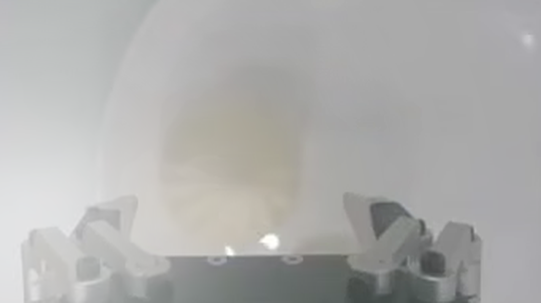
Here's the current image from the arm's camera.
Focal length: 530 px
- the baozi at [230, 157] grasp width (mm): 78
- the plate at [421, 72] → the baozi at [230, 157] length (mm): 122
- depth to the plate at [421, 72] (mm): 306
